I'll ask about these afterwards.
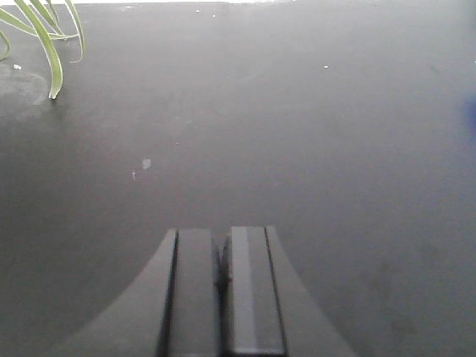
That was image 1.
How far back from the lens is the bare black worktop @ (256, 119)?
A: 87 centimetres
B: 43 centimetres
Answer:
B
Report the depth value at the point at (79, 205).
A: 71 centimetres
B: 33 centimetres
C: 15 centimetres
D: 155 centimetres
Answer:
B
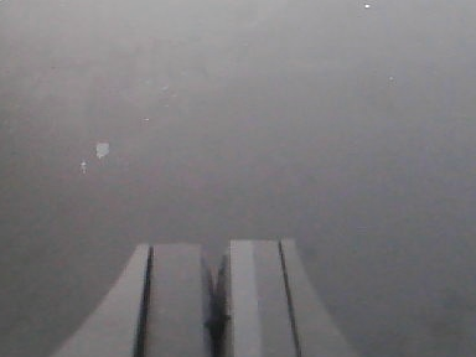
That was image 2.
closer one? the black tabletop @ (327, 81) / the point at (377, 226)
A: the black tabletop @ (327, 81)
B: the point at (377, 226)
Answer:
B
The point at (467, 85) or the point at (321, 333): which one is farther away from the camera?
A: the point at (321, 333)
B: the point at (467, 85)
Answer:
B
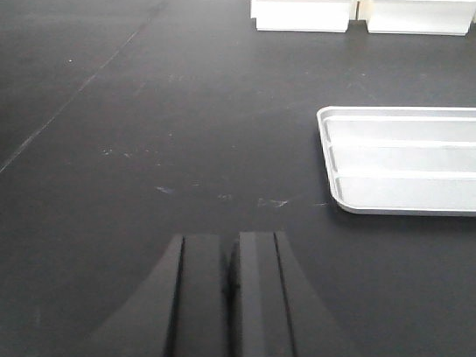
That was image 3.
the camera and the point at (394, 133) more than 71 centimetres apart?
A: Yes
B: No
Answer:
B
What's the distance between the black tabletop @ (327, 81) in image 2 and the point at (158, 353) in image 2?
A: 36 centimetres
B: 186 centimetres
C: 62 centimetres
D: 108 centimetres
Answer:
A
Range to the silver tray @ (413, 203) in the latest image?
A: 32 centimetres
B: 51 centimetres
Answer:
A
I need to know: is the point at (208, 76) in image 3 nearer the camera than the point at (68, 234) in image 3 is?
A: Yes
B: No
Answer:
B
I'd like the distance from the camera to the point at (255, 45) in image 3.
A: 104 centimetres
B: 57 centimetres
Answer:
B
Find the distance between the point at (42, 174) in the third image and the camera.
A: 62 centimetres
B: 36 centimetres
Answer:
B
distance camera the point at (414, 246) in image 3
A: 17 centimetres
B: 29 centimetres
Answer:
B
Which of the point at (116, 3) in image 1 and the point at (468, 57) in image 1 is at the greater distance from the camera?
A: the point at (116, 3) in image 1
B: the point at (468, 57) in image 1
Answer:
A
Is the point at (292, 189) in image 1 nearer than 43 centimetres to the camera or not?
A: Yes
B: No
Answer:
A
